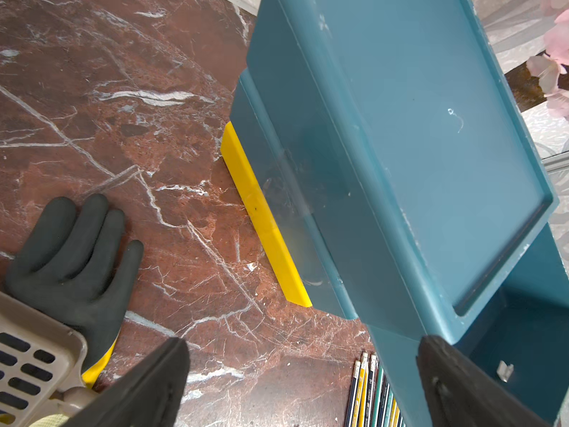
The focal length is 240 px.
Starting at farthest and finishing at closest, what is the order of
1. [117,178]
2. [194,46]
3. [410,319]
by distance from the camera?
1. [194,46]
2. [117,178]
3. [410,319]

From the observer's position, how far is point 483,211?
151 millimetres

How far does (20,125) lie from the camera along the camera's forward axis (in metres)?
0.26

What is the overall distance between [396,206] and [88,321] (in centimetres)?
27.3

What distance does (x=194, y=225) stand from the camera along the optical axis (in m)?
0.30

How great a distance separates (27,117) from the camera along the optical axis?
10.34 inches

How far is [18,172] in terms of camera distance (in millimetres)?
252

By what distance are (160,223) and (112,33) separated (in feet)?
0.74

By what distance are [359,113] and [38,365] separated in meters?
0.29

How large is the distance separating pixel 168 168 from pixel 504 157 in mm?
334

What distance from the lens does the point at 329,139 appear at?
13.1 cm

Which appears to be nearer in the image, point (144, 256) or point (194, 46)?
point (144, 256)

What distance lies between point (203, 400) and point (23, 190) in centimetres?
26.7

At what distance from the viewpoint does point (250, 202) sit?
0.28 meters

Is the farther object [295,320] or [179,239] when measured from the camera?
[295,320]

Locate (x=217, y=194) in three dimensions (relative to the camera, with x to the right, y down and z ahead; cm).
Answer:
(-8.4, -2.2, 31.5)

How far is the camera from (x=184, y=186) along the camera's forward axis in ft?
0.99

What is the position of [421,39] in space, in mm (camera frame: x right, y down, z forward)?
(95, -112, 159)

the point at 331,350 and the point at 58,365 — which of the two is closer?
the point at 58,365

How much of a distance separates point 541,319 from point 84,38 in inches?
21.96

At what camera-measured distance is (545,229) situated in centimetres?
20.4

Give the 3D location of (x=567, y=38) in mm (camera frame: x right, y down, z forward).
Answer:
(241, -139, 186)

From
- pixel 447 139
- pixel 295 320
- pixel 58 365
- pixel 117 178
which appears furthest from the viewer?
pixel 295 320
